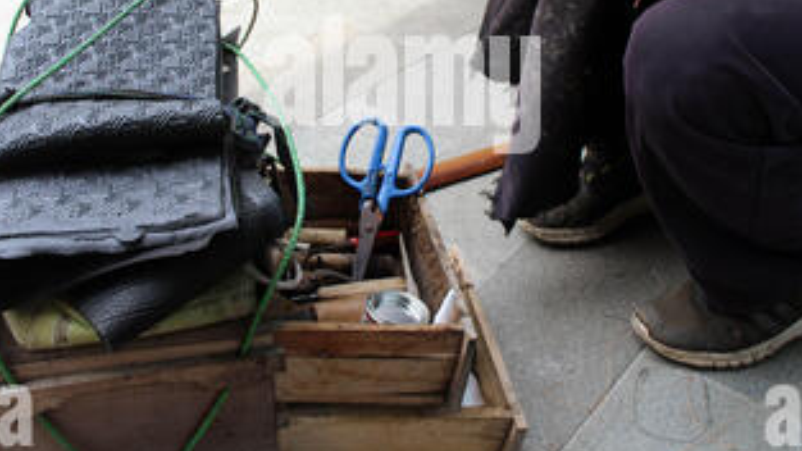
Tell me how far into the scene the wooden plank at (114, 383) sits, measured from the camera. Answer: 106 centimeters
